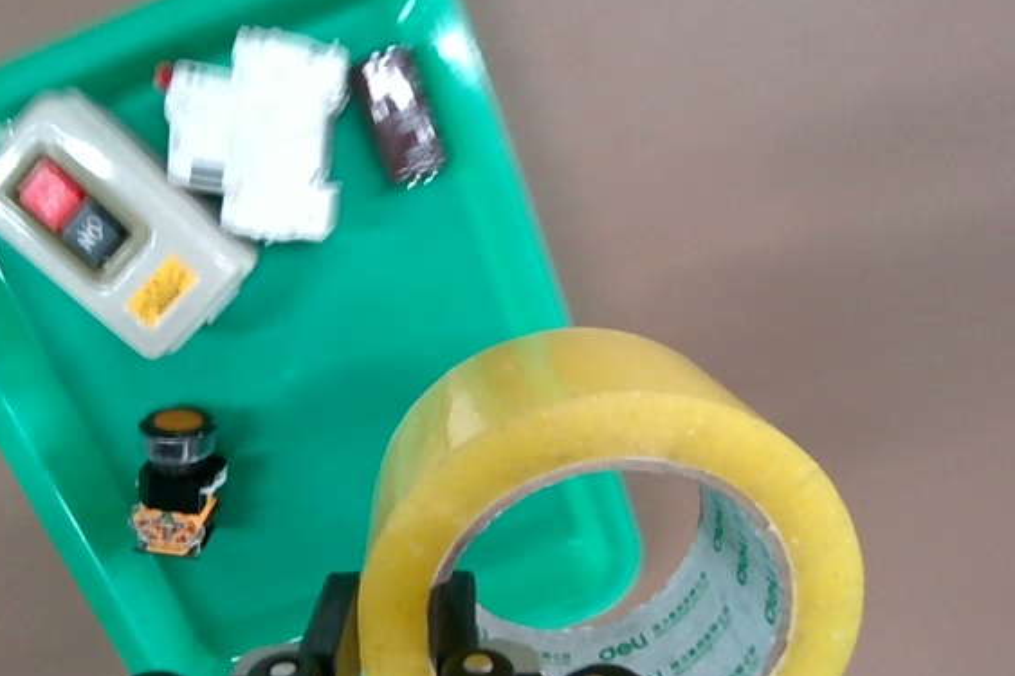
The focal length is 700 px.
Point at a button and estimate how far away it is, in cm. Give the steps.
Position in the image: (51, 195)
Endpoints: (27, 175), (72, 213)
Size in pixels = √((72 − 27)² + (213 − 175)²) = 59 px
Actual size ≈ 2.2 cm
Distance = focal length × actual size ÷ size in pixels = 700 × 2.2 ÷ 59 = 26.1 cm
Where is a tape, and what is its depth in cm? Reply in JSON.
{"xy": [749, 633], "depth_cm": 16.8}
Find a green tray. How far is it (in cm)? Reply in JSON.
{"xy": [431, 273], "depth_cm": 32.8}
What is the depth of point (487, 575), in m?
0.371
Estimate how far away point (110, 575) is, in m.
0.339
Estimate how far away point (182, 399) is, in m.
0.341
